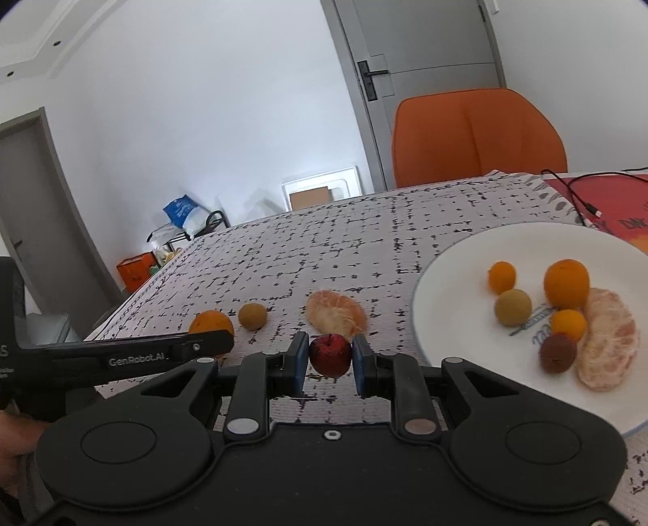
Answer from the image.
Q1. Depth reading at pixel [410, 89]? Answer in m.
A1. 1.38 m

Q2. Need depth of pixel [128, 141] from the camera. Answer in m.
A2. 1.72 m

Q3. Which is farther away in this picture, pixel [351, 143] or pixel [543, 112]?
A3. pixel [351, 143]

